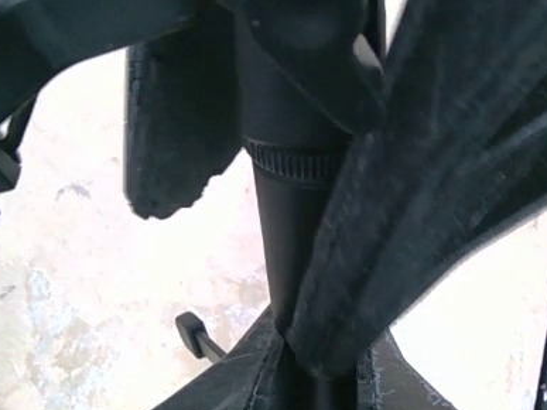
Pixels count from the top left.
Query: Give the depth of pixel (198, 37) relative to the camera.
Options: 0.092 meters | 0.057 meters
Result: 0.092 meters
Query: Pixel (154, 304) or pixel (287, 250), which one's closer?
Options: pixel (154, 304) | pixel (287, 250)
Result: pixel (287, 250)
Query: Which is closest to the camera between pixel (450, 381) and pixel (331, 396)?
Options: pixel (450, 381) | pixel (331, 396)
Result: pixel (331, 396)
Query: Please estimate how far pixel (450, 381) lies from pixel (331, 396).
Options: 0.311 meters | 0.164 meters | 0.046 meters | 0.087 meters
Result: 0.311 meters
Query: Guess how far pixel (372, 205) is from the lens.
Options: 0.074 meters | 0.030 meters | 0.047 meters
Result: 0.074 meters
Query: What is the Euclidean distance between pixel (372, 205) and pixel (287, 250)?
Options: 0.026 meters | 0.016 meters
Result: 0.026 meters
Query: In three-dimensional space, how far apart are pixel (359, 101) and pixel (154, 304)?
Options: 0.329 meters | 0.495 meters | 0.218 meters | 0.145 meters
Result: 0.329 meters
